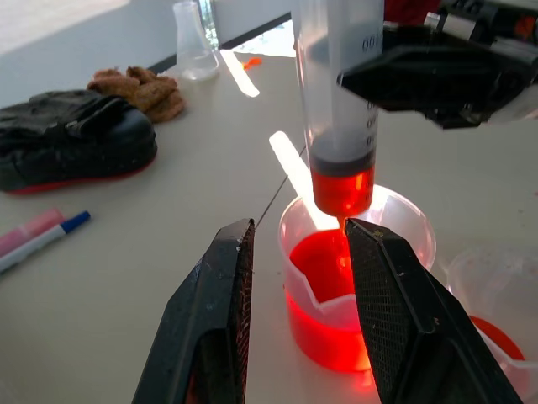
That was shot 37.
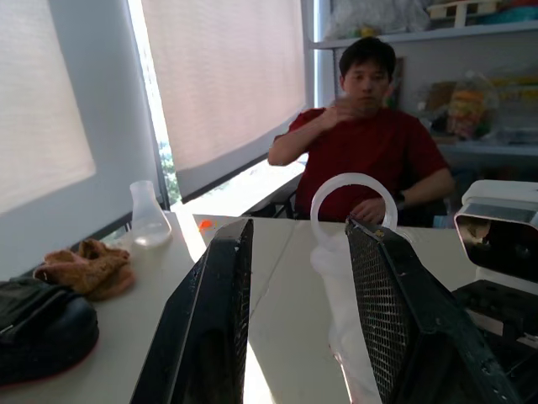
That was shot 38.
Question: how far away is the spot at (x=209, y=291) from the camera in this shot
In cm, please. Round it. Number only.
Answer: 7

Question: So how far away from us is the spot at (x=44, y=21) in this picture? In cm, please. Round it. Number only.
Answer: 77

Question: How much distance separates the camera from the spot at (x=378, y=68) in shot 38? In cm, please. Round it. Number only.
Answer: 104

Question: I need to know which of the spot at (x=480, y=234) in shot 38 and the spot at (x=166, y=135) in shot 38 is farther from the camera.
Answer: spot at (x=166, y=135) in shot 38

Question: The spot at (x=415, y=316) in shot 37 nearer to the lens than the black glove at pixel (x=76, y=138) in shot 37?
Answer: yes

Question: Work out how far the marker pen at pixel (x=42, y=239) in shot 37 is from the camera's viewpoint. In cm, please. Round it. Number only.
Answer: 35

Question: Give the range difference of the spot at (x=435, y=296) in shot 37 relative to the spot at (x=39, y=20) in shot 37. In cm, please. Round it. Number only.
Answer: -60

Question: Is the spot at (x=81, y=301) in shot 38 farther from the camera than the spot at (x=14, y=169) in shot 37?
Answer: yes

